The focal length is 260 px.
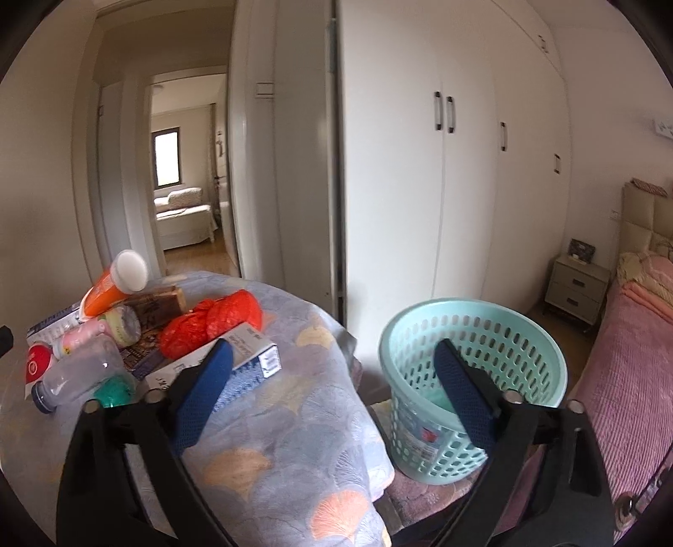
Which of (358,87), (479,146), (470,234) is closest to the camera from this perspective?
(358,87)

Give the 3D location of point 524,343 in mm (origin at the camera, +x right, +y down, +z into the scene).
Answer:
(297, 111, 320)

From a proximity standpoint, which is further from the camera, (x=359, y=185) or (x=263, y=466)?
(x=359, y=185)

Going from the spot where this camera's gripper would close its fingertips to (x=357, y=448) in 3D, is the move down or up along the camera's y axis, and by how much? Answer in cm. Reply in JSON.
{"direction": "down", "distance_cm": 10.7}

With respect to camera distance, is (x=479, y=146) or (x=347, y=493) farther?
(x=479, y=146)

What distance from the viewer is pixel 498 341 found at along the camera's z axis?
14.29 inches

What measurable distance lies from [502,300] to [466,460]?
3.925 ft

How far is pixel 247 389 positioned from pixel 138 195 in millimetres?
2230

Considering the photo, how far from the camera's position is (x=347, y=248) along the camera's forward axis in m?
0.60

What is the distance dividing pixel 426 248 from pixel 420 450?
0.59 metres

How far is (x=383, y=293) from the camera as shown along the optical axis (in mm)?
713

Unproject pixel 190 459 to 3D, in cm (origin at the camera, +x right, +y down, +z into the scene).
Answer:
(-11.7, 15.0, 14.2)

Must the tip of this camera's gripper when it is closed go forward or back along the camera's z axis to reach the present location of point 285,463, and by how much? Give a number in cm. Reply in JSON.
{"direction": "forward", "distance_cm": 2.4}

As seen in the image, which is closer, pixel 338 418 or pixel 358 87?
pixel 338 418

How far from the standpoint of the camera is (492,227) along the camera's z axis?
901mm

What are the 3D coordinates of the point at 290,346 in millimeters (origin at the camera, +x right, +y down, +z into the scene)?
(-52, 83, 283)

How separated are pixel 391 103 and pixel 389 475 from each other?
0.71m

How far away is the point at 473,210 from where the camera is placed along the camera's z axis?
0.81 m

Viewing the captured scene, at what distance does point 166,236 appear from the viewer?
3048 mm

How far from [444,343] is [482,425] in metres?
0.04

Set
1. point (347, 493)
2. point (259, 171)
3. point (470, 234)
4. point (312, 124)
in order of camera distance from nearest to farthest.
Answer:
point (347, 493) → point (312, 124) → point (470, 234) → point (259, 171)

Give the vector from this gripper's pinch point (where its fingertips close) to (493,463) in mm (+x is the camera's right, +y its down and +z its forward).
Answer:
(38, 11, -87)

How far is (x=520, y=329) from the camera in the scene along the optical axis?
0.33 metres

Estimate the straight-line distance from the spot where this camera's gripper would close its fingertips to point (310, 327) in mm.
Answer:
191

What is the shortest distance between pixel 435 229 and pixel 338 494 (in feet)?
2.41

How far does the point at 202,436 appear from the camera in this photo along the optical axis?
6.51 inches

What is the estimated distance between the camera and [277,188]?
1.03 m
